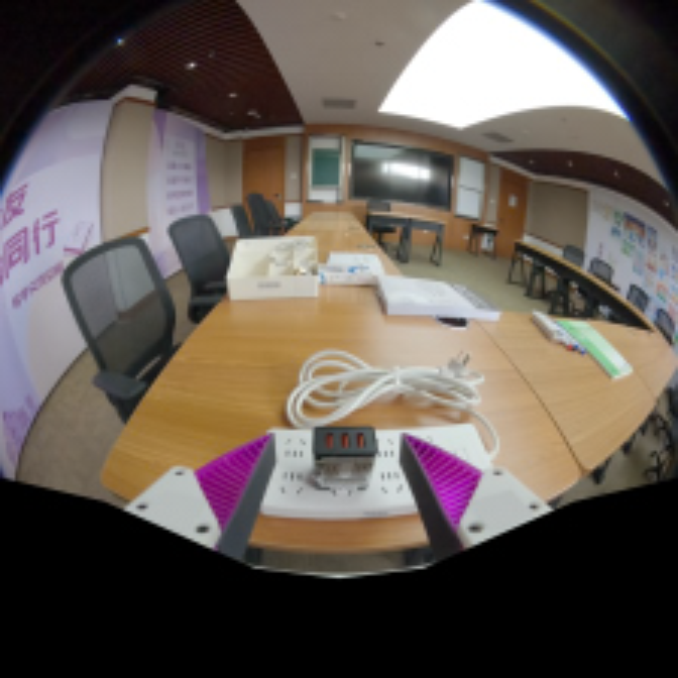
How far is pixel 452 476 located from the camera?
0.314 feet

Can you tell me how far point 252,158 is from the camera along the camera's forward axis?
4.361 m

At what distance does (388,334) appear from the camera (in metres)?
0.477

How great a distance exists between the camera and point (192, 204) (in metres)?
3.223

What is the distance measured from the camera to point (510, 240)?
5.311 metres

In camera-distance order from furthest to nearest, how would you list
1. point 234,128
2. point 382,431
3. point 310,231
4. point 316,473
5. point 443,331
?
1. point 234,128
2. point 310,231
3. point 443,331
4. point 382,431
5. point 316,473

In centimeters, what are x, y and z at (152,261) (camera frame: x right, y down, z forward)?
(-75.1, -30.6, 83.5)

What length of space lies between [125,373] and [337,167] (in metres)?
5.298

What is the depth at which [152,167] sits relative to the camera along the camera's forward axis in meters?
1.969

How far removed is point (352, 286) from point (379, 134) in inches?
210.17

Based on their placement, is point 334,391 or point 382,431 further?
point 334,391

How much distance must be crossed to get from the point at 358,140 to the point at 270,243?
5.184 metres

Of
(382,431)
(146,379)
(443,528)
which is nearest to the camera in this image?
(443,528)

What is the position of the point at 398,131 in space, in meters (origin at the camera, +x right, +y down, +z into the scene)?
(1.205, -4.246, 4.096)

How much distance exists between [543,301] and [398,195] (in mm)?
3513

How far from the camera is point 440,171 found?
4.515m

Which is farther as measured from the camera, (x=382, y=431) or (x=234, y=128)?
(x=234, y=128)

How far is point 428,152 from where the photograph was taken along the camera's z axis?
432.3 centimetres

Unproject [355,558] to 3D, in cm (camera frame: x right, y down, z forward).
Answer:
(5.4, 74.0, 64.9)

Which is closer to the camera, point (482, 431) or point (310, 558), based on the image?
point (482, 431)

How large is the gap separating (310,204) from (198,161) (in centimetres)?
252.1

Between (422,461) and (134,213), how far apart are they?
2.912 metres

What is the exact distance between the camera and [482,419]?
0.278 m
